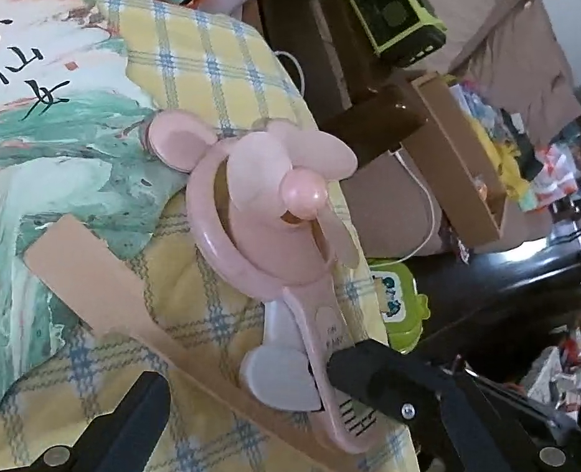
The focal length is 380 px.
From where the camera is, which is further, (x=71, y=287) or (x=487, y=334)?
(x=487, y=334)

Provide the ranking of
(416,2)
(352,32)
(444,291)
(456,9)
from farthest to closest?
(444,291) > (456,9) > (352,32) > (416,2)

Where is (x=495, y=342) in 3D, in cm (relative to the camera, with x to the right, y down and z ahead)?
(96.9, 48.8, 157.9)

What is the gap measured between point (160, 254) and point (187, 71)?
106 mm

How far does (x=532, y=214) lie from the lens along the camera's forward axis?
1.402 meters

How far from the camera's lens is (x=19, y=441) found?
0.086m

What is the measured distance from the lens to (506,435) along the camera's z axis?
0.235 feet

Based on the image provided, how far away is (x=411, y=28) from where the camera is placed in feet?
1.221

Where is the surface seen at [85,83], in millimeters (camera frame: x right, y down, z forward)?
(-91, -70, 144)

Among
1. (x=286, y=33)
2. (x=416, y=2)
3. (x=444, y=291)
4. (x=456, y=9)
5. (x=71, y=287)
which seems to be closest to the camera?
(x=71, y=287)

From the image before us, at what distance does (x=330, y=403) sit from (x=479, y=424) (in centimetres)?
8.1

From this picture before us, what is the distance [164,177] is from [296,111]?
0.381 feet

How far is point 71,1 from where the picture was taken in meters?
0.150

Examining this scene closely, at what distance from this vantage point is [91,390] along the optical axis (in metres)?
0.108

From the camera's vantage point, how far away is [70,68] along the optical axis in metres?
0.140

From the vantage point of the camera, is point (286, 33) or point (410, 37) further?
point (286, 33)

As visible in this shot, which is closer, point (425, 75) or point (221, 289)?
point (221, 289)

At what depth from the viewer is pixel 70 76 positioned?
140 mm

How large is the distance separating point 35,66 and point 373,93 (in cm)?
34.3

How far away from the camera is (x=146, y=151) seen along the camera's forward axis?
0.505ft

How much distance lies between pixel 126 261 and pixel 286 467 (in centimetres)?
10.8

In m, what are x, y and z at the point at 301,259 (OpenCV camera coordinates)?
(0.005, 0.010, 0.169)

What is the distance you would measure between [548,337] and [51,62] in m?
1.929
